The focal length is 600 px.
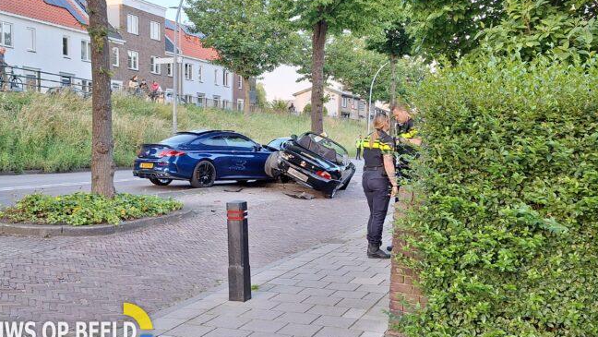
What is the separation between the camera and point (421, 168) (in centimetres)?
407

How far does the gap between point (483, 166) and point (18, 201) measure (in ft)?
24.1

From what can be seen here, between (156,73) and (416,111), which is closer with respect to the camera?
(416,111)

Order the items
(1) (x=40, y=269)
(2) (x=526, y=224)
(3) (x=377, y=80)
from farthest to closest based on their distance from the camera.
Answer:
(3) (x=377, y=80)
(1) (x=40, y=269)
(2) (x=526, y=224)

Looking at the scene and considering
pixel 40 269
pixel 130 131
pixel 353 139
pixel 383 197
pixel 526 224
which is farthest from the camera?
pixel 353 139

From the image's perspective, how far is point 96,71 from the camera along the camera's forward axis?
918 cm

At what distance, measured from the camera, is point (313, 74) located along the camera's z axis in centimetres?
1928

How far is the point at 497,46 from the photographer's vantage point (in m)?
4.97

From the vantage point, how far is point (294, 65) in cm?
4879

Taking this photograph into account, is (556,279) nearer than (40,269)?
Yes

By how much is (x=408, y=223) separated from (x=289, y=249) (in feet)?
14.0

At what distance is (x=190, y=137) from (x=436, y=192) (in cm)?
1173

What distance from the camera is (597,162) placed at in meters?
3.65

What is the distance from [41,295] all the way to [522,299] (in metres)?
3.95

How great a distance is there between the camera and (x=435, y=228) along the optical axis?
13.4 ft

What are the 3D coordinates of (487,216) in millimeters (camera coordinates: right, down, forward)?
(1213, 309, 3902)

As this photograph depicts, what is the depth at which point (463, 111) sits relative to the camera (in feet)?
12.7

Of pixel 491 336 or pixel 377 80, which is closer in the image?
pixel 491 336

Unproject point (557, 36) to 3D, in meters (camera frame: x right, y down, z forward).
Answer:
(2.09, -1.07, 4.94)

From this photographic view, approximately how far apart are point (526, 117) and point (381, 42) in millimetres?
15731

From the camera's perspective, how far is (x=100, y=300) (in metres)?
5.23

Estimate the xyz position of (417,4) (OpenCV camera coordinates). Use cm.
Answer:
(117, -163, 601)

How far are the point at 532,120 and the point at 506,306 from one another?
4.05 feet
